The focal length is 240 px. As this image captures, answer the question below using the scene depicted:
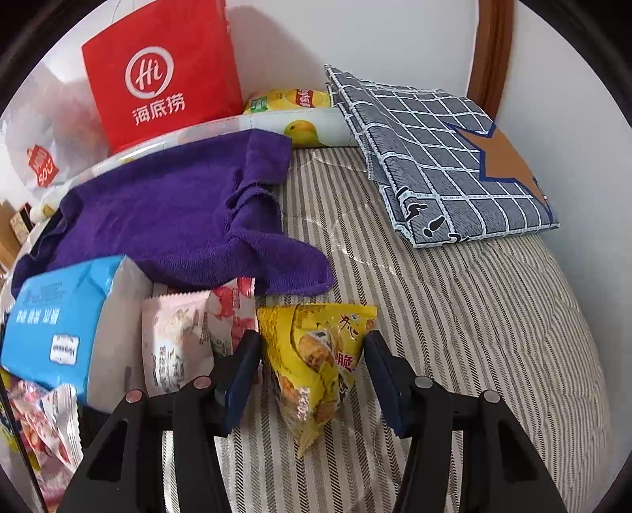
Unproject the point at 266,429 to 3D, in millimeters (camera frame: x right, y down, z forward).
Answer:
(-24, 80, 106)

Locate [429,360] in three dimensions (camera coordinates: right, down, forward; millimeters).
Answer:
(71, 52, 127)

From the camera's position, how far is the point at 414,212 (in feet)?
0.530

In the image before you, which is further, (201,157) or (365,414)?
(201,157)

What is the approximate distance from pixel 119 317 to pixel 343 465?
0.137 m

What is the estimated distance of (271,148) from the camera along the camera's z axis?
0.770ft

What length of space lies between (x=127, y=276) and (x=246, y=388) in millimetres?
92

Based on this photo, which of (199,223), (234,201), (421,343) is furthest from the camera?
(199,223)

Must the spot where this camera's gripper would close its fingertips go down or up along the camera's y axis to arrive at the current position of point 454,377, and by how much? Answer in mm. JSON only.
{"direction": "down", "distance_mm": 26}

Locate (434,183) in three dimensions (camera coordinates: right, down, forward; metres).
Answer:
(0.106, -0.078, 0.180)

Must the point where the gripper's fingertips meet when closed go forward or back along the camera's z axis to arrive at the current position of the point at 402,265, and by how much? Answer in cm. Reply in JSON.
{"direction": "forward", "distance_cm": 4.1}

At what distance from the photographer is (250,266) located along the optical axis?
0.141m

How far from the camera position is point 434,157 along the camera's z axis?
209mm

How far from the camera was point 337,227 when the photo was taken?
0.643 ft

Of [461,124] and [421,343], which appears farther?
[461,124]

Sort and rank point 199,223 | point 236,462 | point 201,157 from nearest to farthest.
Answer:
point 236,462 < point 199,223 < point 201,157

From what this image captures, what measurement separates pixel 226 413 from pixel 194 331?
0.050 m

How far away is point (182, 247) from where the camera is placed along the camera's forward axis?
17.5 centimetres

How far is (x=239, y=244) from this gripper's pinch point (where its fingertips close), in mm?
68

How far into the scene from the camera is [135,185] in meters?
0.249

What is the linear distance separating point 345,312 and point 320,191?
0.157 meters

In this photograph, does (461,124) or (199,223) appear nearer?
(199,223)

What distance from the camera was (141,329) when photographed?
0.374 feet

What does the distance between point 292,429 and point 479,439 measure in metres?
0.079

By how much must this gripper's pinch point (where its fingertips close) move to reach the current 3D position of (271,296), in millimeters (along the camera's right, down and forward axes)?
(-28, -22, 26)

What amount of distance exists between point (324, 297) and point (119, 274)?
125mm

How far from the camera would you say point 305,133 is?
0.867 ft
